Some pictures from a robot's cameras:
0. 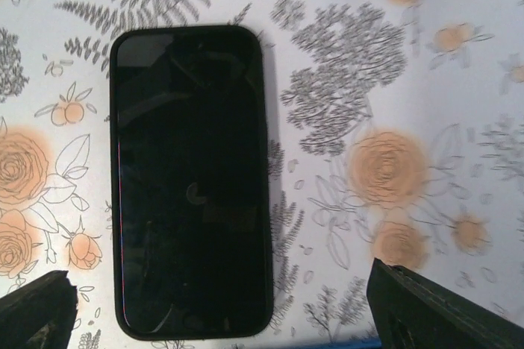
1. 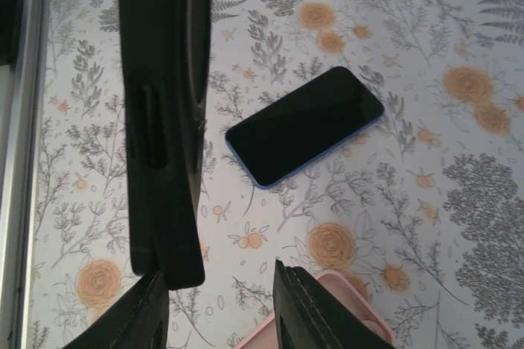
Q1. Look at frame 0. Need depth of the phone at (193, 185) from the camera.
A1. 15.8 cm.

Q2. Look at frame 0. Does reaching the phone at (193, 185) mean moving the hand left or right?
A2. Left.

